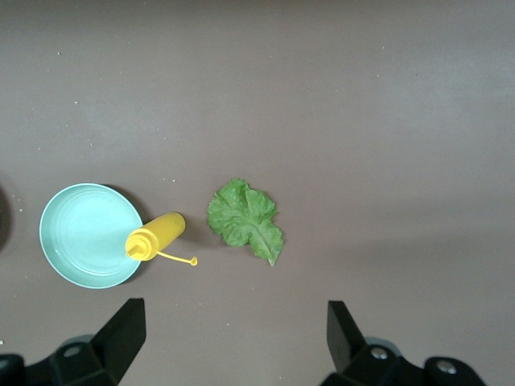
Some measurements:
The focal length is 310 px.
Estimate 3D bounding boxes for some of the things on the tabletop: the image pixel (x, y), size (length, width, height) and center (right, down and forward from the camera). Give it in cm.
1. green lettuce leaf: [242, 215], [15.0, 10.9, 2.6], [-1.4, 4.7, 55.5] cm

